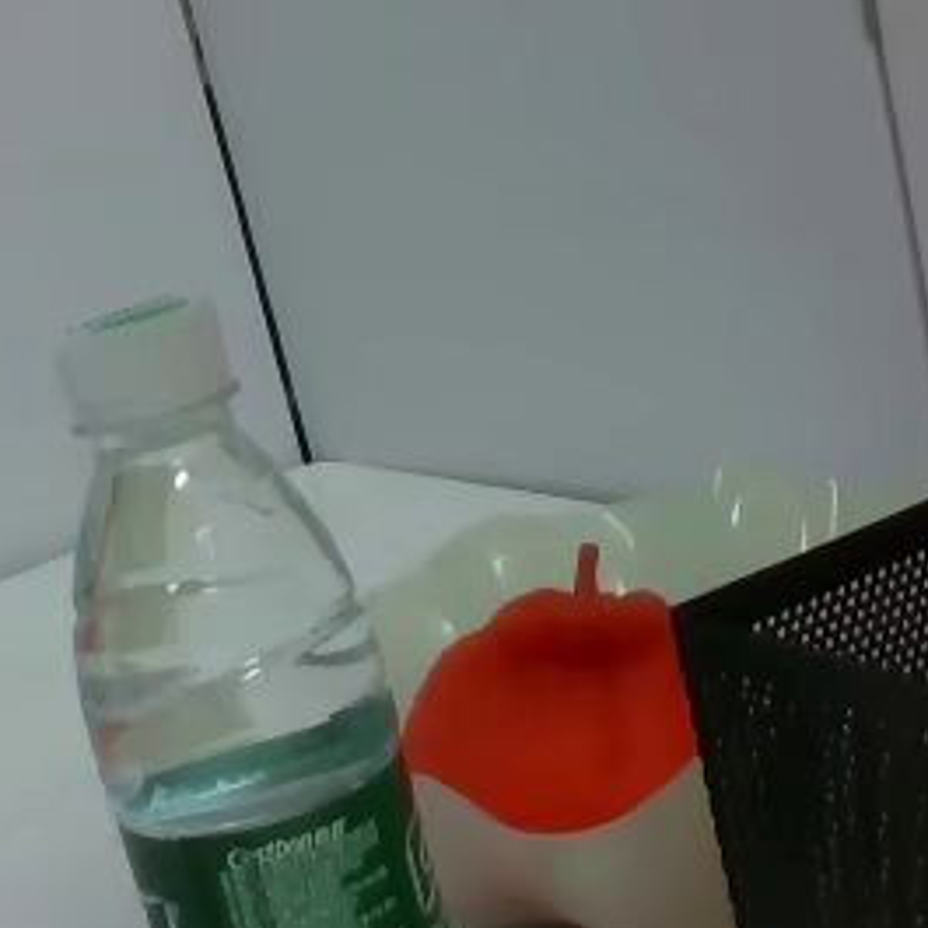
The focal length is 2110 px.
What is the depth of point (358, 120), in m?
0.88
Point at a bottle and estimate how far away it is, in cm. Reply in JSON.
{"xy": [239, 705], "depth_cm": 39.7}
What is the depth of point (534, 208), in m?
0.81
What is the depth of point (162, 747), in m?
0.40
